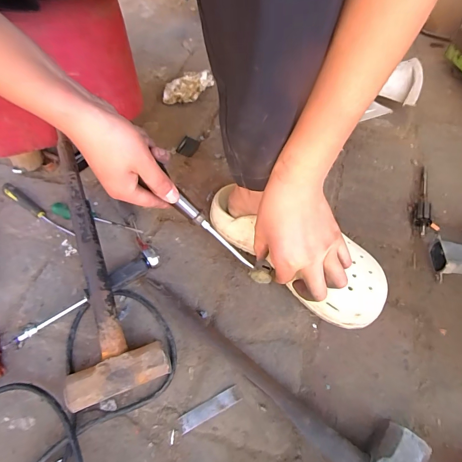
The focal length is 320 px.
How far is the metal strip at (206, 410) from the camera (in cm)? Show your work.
Edges: (180, 426), (238, 391)
True size across the line of sight ≈ 7.3 cm
Apparent size = √((238 − 180)² + (426 − 391)²) = 68 px
Depth = focal length × true size / apparent size = 320 × 7.3 / 68 = 34.4 cm
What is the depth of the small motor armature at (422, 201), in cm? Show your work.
Edges: (422, 167), (437, 233)
True size across the line of sight ≈ 10.2 cm
Apparent size = √((437 − 422)² + (233 − 167)²) = 68 px
Depth = focal length × true size / apparent size = 320 × 10.2 / 68 = 48.0 cm
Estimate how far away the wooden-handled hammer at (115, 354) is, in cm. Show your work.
Edges: (58, 131), (165, 376)
True size across the line of sight ≈ 31.4 cm
Apparent size = √((165 − 58)² + (376 − 131)²) = 267 px
Depth = focal length × true size / apparent size = 320 × 31.4 / 267 = 37.6 cm
